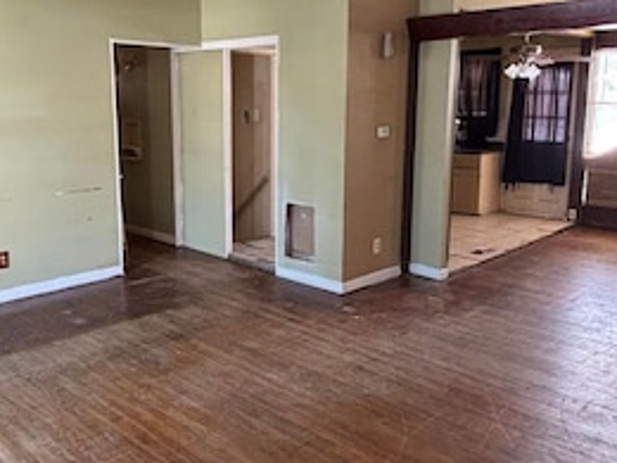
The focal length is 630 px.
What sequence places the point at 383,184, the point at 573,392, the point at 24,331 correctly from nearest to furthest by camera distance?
the point at 573,392
the point at 24,331
the point at 383,184

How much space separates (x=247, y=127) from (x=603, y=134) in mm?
4402

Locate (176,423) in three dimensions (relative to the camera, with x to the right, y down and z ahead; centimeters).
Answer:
(-67, 95, 317)

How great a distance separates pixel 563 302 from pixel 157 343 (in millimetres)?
3162

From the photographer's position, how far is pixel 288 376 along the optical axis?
3714 mm

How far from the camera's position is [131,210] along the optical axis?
23.3 ft

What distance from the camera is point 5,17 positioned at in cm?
445

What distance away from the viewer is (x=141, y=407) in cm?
332

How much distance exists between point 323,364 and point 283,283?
5.25 ft

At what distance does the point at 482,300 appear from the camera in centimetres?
510

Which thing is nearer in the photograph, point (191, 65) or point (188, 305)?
point (188, 305)

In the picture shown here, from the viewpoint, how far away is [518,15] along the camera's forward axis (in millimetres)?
4415

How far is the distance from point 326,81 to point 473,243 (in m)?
2.95

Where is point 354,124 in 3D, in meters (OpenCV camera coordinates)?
(0.35, -0.85, 4.94)

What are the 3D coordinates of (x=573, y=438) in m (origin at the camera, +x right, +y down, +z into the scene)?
(1.25, 0.98, 3.14)

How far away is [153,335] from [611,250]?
16.4 ft

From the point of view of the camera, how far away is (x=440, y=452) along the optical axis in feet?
9.78

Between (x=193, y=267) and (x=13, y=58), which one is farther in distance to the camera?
(x=193, y=267)

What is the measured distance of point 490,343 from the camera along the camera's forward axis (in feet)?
14.0

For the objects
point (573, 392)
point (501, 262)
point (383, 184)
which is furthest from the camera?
point (501, 262)

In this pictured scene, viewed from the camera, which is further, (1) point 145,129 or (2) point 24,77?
(1) point 145,129

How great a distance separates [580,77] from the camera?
25.5 ft

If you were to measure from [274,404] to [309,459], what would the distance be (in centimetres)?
54
